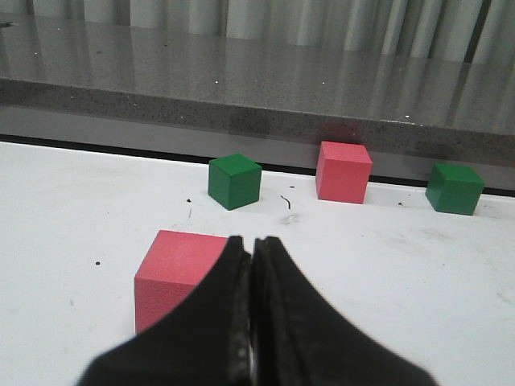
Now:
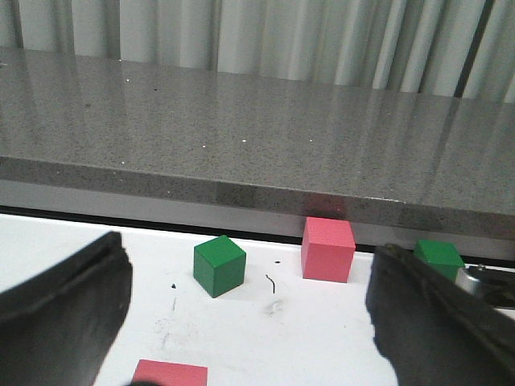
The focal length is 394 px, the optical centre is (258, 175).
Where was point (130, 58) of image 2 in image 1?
[140, 25]
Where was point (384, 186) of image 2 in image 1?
[399, 114]
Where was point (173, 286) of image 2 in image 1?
[188, 200]
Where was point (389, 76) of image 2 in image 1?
[399, 42]
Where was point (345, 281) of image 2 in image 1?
[361, 202]
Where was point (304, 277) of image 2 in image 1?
[319, 198]
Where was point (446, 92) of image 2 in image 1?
[455, 59]
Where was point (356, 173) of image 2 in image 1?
[370, 105]
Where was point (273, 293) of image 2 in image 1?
[289, 209]
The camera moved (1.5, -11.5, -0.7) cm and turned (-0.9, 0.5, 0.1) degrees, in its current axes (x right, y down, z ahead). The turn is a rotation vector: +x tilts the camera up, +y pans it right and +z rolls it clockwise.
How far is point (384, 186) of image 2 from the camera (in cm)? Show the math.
In image 1: (399, 114)
Lens distortion: small
Without the rotation = (399, 114) rotated by (0.9, -0.5, -0.1) degrees = (395, 108)
Parallax in y = 108 - 186 = -78 px
Pixels from centre = 108 - 175 = -67 px
Depth = (focal length * move down - pixels from centre * move ahead) / parallax = (394 * (-11.5) - (-67) * (-0.7)) / (-78) = (-4531 - 46.9) / (-78) = -4577.9 / (-78) = 58.7 cm
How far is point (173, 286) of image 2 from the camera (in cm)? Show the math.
In image 1: (188, 200)
Lens distortion: small
Without the rotation = (188, 200) rotated by (0.9, -0.5, -0.1) degrees = (185, 194)
Parallax in y = 194 - 286 = -92 px
Pixels from centre = 194 - 175 = 19 px
Depth = (focal length * move down - pixels from centre * move ahead) / parallax = (394 * (-11.5) - 19 * (-0.7)) / (-92) = (-4531 - (-13.3)) / (-92) = -4517.7 / (-92) = 49.1 cm
